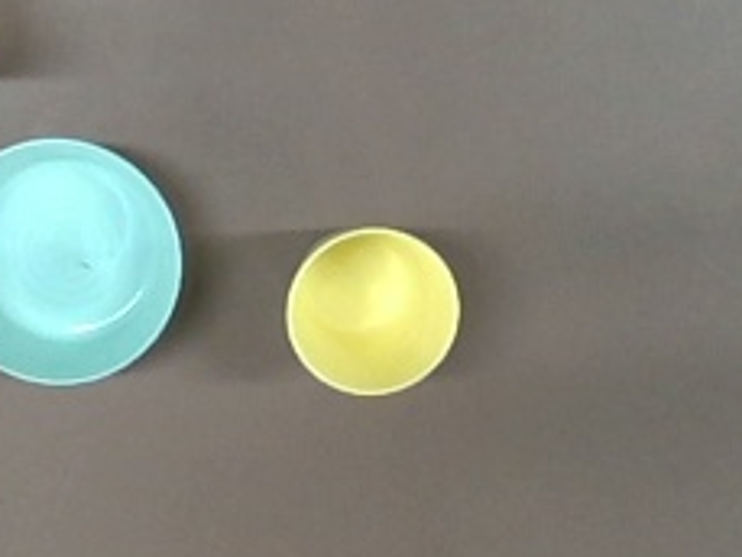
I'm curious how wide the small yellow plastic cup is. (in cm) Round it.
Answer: 8 centimetres
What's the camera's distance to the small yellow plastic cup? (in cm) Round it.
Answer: 61 centimetres
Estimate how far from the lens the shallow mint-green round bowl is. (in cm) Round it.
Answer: 64 centimetres
